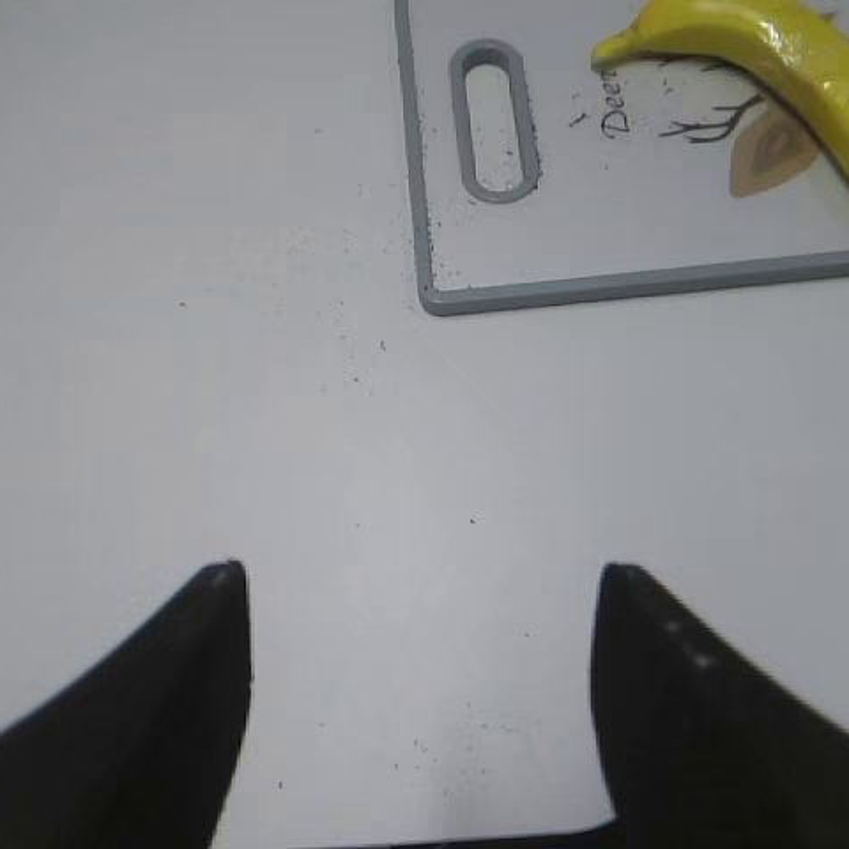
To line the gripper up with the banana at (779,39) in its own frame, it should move 7.1 in to the right and 3.4 in up.
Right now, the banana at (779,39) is 16.5 in from the gripper tips.
